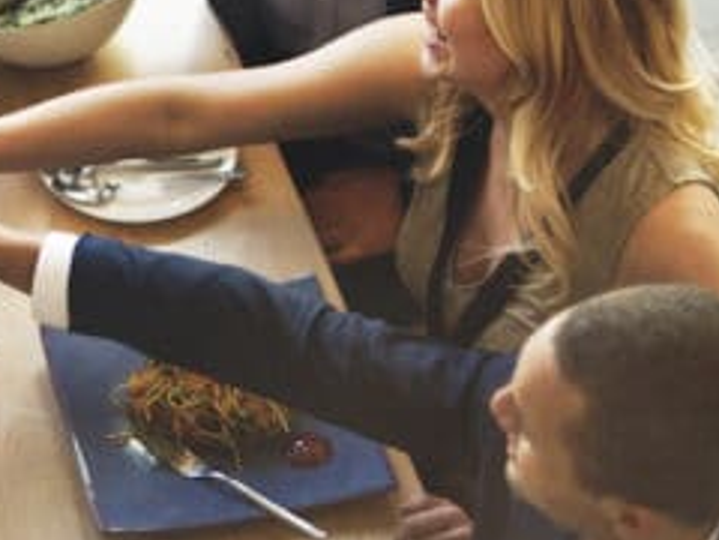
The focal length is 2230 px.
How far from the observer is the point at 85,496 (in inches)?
86.6

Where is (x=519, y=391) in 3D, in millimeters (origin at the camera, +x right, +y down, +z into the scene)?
(132, 101, 1889)

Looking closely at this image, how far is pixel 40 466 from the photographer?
2.23m

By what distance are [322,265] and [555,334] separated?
0.62 meters

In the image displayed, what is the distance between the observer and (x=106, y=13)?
262cm

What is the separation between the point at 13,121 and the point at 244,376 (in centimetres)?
46

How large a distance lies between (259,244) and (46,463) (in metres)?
0.38

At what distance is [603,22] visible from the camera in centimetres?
220

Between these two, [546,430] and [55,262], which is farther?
[55,262]

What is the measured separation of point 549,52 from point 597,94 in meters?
0.08

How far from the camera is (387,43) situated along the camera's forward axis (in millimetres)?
2512

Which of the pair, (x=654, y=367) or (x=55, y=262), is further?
(x=55, y=262)

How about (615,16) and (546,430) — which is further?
(615,16)

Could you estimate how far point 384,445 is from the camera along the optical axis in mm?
2226

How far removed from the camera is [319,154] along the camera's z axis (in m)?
2.91

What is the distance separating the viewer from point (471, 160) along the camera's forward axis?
2457mm

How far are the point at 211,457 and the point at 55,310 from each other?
0.71ft

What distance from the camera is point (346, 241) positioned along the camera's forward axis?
285 centimetres

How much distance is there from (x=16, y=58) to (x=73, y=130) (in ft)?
0.69

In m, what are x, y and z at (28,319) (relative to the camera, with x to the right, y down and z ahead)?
(-0.35, 0.05, 2.37)

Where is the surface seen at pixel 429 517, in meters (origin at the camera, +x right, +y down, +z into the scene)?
(0.07, 0.23, 2.15)
